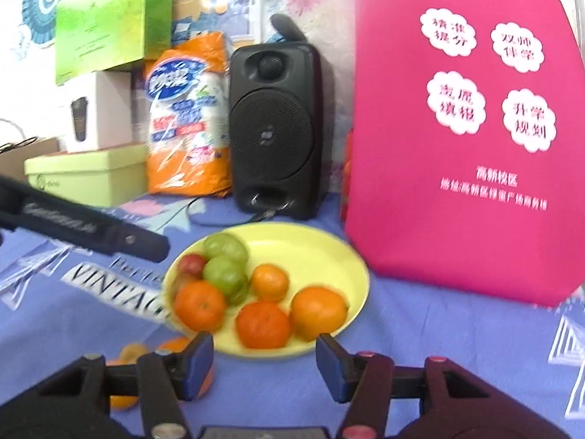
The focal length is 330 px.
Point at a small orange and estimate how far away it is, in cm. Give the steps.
Pixel: (268, 281)
Opposite edges: (250, 280), (289, 285)
Size in pixels = sqrt((289 - 250)^2 + (285 - 280)^2) = 39 px
Real size: about 3.3 cm
Distance from the camera = focal length * real size / size in pixels = 330 * 3.3 / 39 = 27.9 cm
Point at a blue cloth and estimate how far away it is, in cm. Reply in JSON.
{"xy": [455, 329], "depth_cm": 24.1}
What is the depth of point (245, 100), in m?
0.38
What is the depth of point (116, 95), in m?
0.52
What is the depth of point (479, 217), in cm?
26.4
